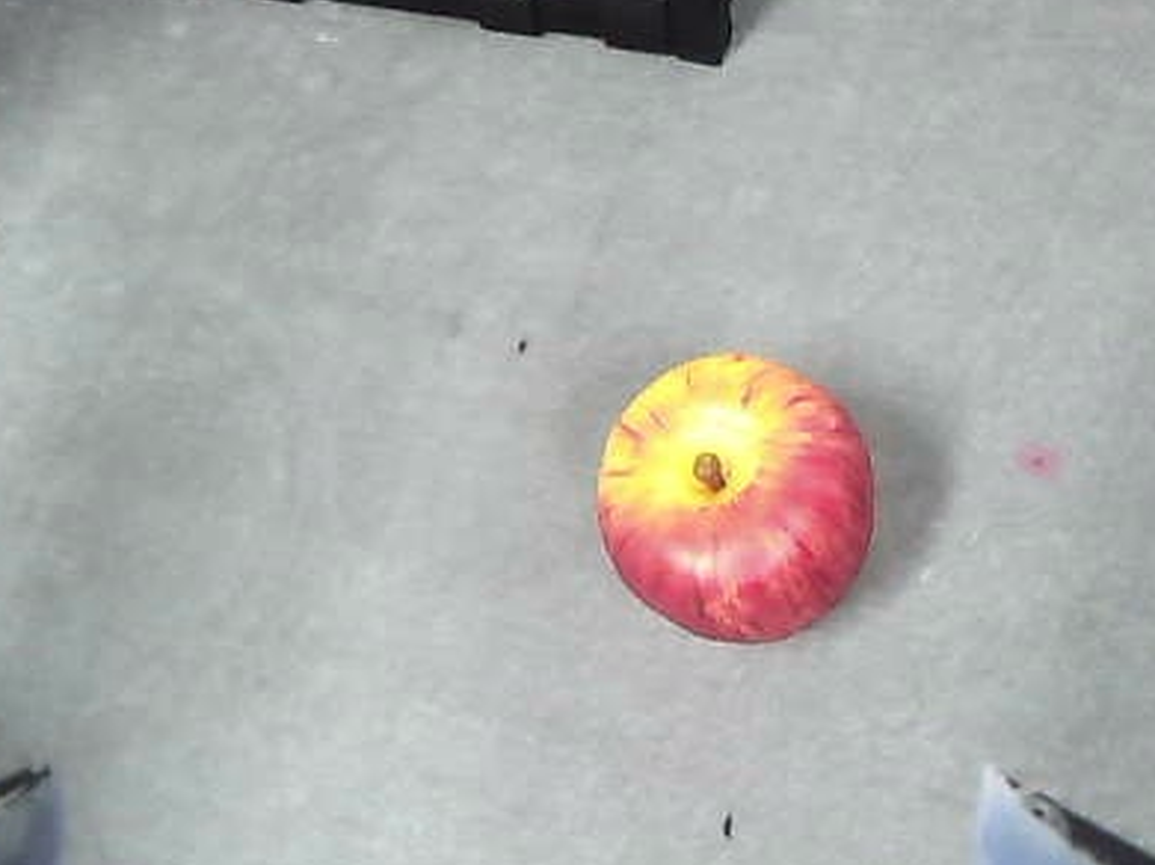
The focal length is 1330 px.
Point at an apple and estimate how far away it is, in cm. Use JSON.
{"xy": [735, 469], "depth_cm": 33.2}
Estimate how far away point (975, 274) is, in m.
0.397
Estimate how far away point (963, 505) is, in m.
0.373
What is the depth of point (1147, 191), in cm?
39.3
